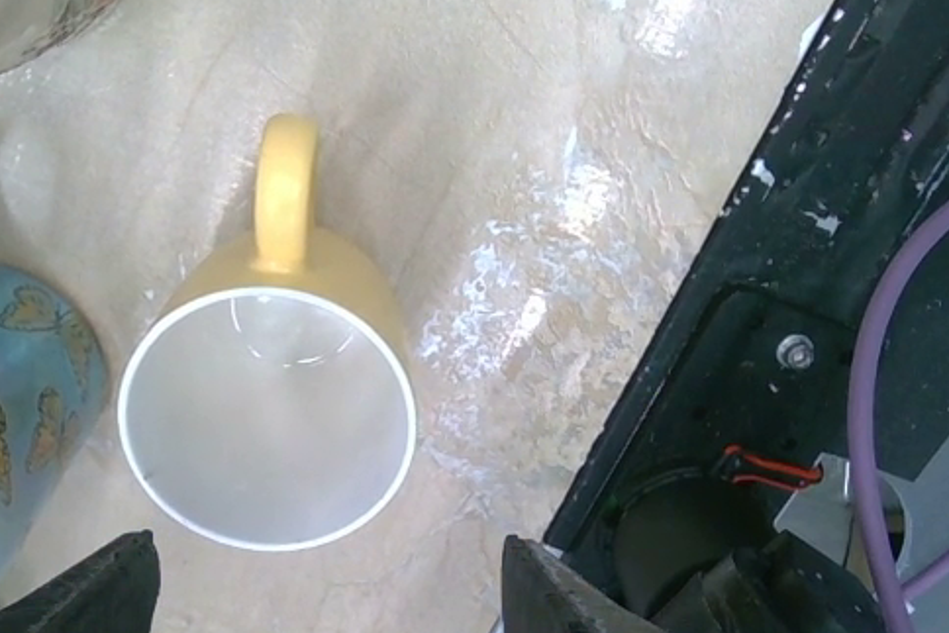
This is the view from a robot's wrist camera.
[request] After a pan to centre the handle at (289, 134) that goes twice as far as needed, on which side of centre does the handle end up, left or right? Format: JSON
[reply] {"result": "right"}
[request] Where, left or right, would the handle be in a left-right mirrored copy of the picture? Format: JSON
[reply] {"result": "right"}
